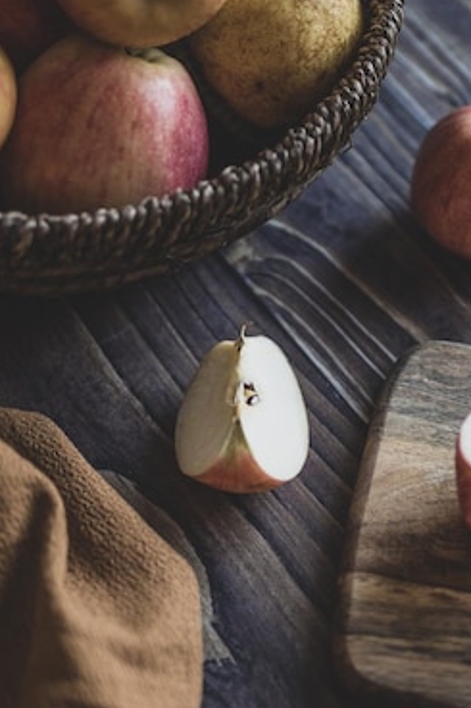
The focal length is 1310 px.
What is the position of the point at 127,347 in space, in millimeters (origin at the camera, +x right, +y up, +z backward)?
(-61, 4, -747)

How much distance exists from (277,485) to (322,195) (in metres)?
0.24

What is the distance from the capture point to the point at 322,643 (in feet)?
2.09

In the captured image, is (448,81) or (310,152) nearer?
(310,152)

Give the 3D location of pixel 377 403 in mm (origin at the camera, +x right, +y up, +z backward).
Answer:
(79, -27, -727)

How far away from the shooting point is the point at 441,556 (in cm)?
66

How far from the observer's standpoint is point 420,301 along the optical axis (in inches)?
31.2

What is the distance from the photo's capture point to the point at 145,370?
2.42 ft

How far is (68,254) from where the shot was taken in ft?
2.09

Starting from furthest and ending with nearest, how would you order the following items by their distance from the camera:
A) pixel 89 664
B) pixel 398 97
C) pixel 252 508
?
pixel 398 97 > pixel 252 508 > pixel 89 664

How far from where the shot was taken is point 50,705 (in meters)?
0.57

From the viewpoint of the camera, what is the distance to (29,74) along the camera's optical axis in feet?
2.25

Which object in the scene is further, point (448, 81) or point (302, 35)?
point (448, 81)

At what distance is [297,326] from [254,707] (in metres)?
0.24

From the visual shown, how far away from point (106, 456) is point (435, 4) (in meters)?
0.47

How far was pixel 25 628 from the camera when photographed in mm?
599

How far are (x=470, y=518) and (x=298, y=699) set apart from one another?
0.40 feet

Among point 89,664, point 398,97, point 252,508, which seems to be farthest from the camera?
point 398,97

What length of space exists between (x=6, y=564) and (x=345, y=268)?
30cm

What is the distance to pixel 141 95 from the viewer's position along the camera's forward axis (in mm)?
676

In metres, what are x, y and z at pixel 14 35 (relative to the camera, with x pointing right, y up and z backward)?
(-0.12, 0.17, -0.70)

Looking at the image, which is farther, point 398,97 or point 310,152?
point 398,97

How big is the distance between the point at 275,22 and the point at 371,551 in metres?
0.29
